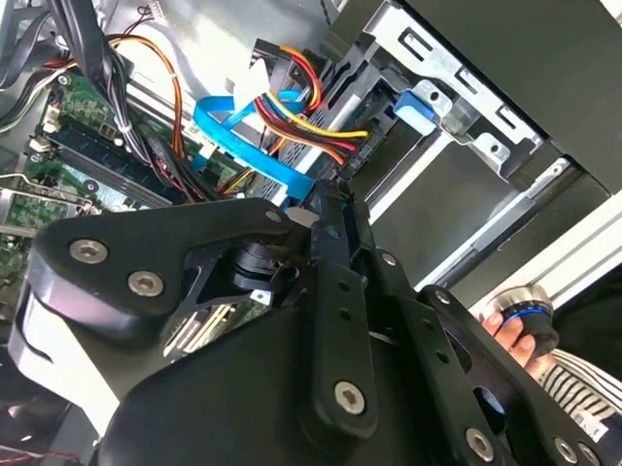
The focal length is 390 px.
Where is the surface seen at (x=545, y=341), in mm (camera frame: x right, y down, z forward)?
(247, 115, 399)

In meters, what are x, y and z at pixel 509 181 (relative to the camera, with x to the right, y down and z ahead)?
(0.084, -0.021, 0.161)

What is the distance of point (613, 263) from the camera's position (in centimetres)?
41.0

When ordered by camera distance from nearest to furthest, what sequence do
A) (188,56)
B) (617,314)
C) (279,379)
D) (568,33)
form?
(279,379) → (568,33) → (188,56) → (617,314)

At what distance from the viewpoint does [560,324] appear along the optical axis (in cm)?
71.6

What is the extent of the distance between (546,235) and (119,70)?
0.763 ft

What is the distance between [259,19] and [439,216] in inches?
7.27

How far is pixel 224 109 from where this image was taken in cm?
18.5

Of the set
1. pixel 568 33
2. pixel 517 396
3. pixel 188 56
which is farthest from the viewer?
pixel 188 56

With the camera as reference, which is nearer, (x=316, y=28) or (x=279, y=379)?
(x=279, y=379)

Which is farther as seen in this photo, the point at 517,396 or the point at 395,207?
the point at 395,207

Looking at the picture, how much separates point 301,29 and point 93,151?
0.17 m

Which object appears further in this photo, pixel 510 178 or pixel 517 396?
pixel 510 178

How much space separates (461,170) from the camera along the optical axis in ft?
0.76

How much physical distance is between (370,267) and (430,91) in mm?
73

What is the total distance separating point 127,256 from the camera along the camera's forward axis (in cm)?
7.3

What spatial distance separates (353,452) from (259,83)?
0.454 ft

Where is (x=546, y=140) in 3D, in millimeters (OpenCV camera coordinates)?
(92, -35, 147)

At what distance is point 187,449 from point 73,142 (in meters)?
0.28

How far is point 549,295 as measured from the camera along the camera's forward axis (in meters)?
0.43

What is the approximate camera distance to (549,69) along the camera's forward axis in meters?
0.13

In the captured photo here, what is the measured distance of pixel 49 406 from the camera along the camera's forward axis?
0.31m

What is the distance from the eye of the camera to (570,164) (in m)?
0.15
